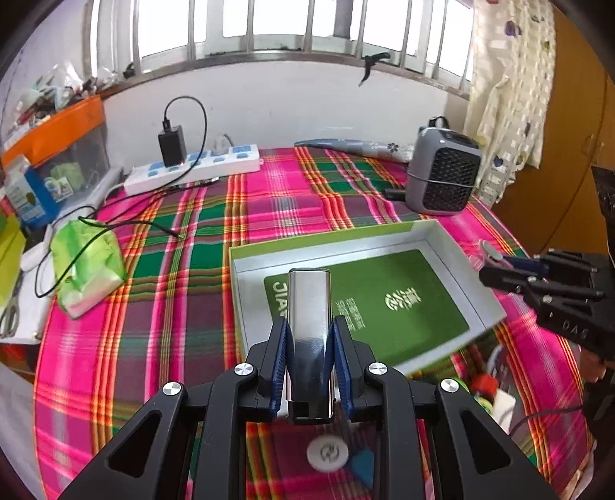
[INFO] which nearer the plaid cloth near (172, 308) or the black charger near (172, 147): the plaid cloth
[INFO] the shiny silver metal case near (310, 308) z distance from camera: 113mm
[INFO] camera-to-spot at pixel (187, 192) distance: 336mm
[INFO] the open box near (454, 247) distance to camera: 236mm
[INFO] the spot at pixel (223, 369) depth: 162mm
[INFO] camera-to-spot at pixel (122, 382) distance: 136mm
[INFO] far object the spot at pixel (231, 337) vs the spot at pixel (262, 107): the spot at pixel (262, 107)
